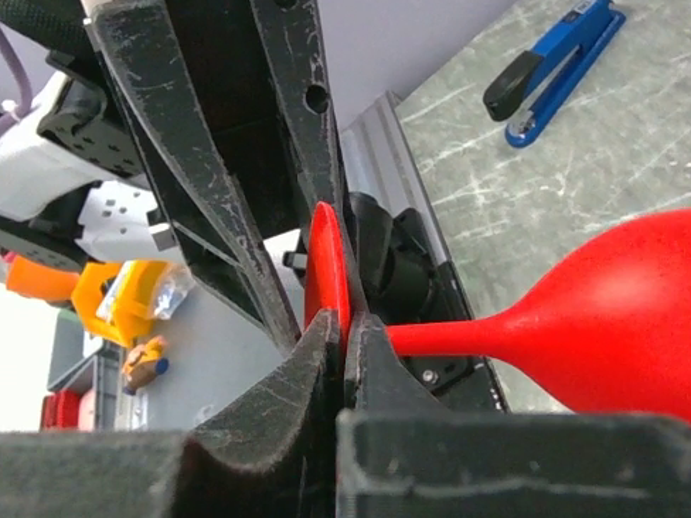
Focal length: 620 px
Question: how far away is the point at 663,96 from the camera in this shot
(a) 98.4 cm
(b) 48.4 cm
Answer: b

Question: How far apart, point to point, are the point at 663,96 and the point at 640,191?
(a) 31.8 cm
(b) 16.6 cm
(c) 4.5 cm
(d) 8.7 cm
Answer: d

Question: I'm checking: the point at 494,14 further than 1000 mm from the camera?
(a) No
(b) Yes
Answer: a

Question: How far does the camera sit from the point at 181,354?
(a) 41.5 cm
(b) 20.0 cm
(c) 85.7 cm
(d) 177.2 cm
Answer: c

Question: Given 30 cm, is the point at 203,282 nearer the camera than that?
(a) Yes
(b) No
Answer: a

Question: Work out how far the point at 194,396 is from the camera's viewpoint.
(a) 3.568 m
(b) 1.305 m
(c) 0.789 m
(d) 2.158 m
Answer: c

